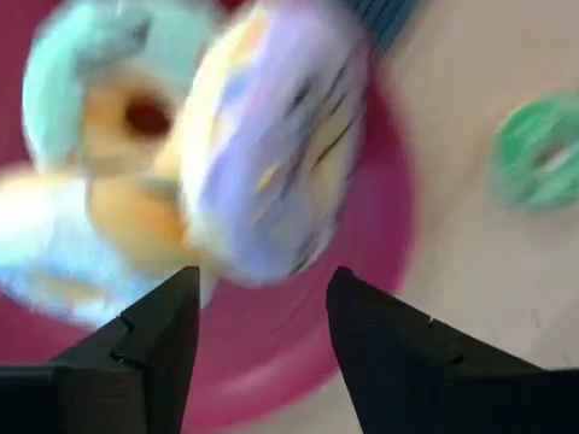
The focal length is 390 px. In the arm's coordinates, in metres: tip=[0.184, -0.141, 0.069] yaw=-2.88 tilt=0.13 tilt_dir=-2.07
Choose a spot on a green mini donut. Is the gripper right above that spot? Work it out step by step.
Green mini donut: pixel (554, 142)
Going straight down, the gripper lands at: (265, 275)
Gap right in the image ≈ 0.124 m
Gap up in the image ≈ 0.037 m
Image right, in the arm's axes = (cos(yaw), sin(yaw)) = (cos(-2.88), sin(-2.88)) = (-0.966, -0.259)
Image up, in the arm's axes = (-sin(yaw), cos(yaw)) = (0.259, -0.966)
Move = gap right * image right + gap up * image up = 0.124 * (-0.966, -0.259) + 0.037 * (0.259, -0.966) = (-0.110, -0.068) m
Goal = tip + move = (0.184, -0.141) + (-0.110, -0.068) = (0.074, -0.209) m
Length of the move = sqrt((-0.110)^2 + (-0.068)^2) = 0.129 m
Lined up (within 0.02 m)? 0.129 >= 0.02, so no
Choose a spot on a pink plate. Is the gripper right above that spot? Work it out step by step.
Pink plate: pixel (264, 357)
Going straight down, the gripper lands at: (265, 275)
Gap right in the image ≈ 0.010 m
Gap up in the image ≈ -0.064 m
Image right, in the arm's axes = (cos(yaw), sin(yaw)) = (cos(-2.88), sin(-2.88)) = (-0.966, -0.259)
Image up, in the arm's axes = (-sin(yaw), cos(yaw)) = (0.259, -0.966)
Move = gap right * image right + gap up * image up = 0.010 * (-0.966, -0.259) + (-0.064) * (0.259, -0.966) = (-0.026, 0.059) m
Goal = tip + move = (0.184, -0.141) + (-0.026, 0.059) = (0.158, -0.082) m
Length of the move = sqrt((-0.026)^2 + 0.059^2) = 0.064 m
Lined up (within 0.02 m)? 0.064 >= 0.02, so no
